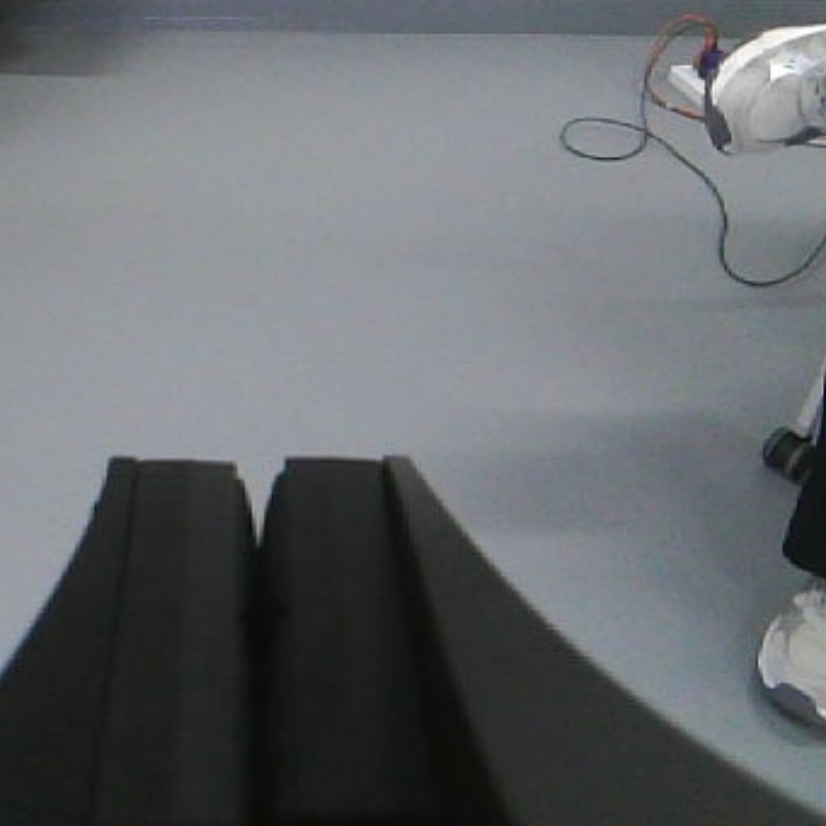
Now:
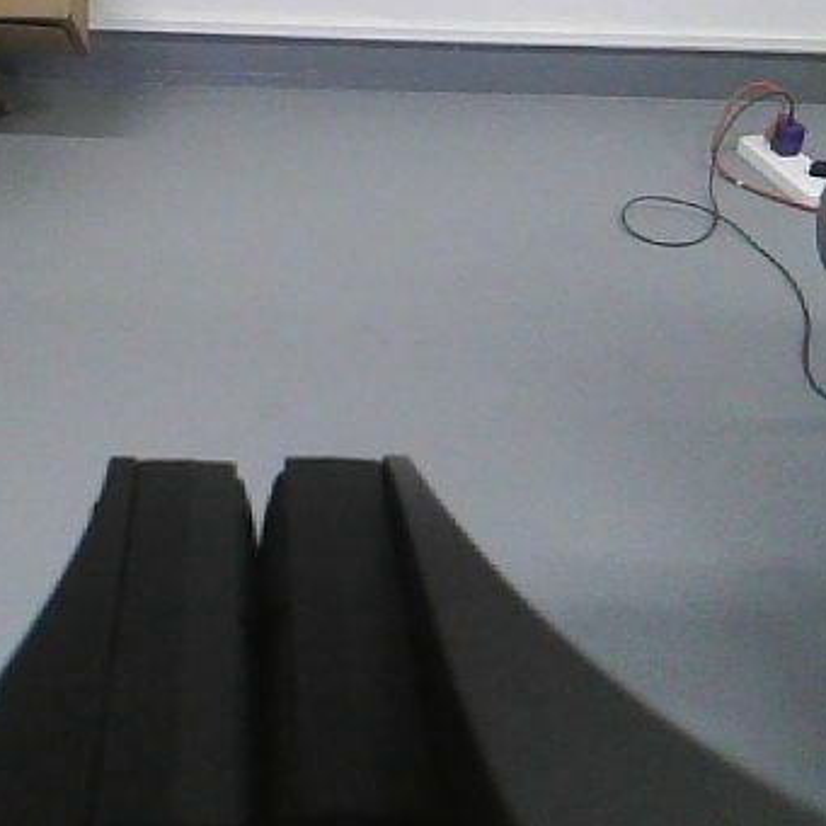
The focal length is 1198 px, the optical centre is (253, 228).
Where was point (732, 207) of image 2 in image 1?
[661, 126]
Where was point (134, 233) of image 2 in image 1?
[119, 157]
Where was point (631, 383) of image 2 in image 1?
[568, 273]
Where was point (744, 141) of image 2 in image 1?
[674, 70]
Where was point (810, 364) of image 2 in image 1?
[725, 254]
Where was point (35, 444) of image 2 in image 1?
[38, 330]
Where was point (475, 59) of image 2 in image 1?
[430, 1]
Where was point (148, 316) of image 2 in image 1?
[135, 225]
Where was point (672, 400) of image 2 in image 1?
[604, 286]
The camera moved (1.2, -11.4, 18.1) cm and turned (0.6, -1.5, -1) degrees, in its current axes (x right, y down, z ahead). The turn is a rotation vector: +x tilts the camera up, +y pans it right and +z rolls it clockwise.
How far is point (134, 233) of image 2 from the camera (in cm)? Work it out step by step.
Same point in image 1: (119, 157)
Lens distortion: small
Without the rotation = (119, 157) rotated by (-0.6, 1.5, 1) degrees = (152, 168)
Shift in y = 168 − 233 = -65 px
Pixels from centre = 168 − 228 = -60 px
Depth = (focal length × move down − pixels from centre × move ahead) ÷ shift = (1198 × (-11.4) − (-60) × 18.1) ÷ (-65) = (-13657.2 − (-1086)) ÷ (-65) = -12571.2 ÷ (-65) = 193.4 cm
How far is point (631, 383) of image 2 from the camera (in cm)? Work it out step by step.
Same point in image 1: (568, 273)
Lens distortion: small
Without the rotation = (568, 273) rotated by (-0.6, 1.5, 1) degrees = (601, 292)
Shift in y = 292 − 383 = -91 px
Pixels from centre = 292 − 228 = 64 px
Depth = (focal length × move down − pixels from centre × move ahead) ÷ shift = (1198 × (-11.4) − 64 × 18.1) ÷ (-91) = (-13657.2 − 1158.4) ÷ (-91) = -14815.6 ÷ (-91) = 162.8 cm
